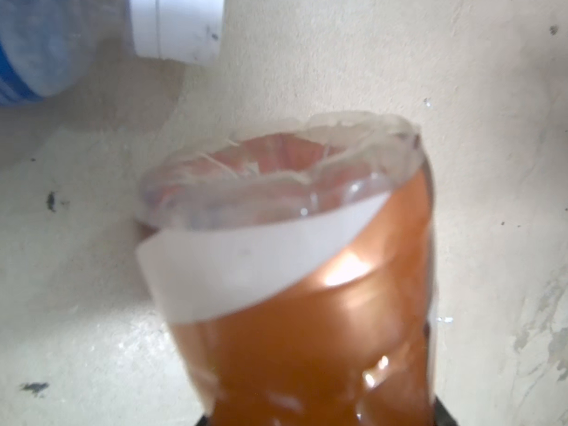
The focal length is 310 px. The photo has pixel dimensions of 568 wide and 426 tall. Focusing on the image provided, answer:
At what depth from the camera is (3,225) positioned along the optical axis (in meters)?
0.116

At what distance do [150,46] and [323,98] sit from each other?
72 mm

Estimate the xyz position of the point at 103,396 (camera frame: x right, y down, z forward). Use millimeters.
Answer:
(-69, 67, 134)

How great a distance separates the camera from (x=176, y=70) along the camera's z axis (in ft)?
0.390

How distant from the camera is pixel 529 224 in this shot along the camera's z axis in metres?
0.181

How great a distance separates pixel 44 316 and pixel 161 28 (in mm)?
104

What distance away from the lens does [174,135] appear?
0.403 feet

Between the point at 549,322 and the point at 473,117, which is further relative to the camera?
the point at 549,322

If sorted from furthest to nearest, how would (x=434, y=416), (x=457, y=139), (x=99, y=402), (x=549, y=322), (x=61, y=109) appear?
(x=549, y=322), (x=457, y=139), (x=99, y=402), (x=61, y=109), (x=434, y=416)

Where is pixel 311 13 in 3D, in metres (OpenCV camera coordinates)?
(0.012, -0.076, 0.126)

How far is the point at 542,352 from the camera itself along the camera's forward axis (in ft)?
0.683

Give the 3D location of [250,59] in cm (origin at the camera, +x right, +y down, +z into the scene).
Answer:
(-1.2, -5.6, 12.4)

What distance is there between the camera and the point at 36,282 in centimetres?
12.1

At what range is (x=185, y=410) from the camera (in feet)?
0.471

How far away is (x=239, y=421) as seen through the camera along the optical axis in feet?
0.224

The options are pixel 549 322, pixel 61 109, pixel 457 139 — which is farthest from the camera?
pixel 549 322

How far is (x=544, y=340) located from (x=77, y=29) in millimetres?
297

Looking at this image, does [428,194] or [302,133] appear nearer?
[302,133]

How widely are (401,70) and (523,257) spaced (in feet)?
0.468

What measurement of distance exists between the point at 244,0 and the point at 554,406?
336 millimetres

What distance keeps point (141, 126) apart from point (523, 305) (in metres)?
0.242

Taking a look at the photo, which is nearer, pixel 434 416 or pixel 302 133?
pixel 434 416

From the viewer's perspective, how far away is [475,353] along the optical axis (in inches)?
7.41
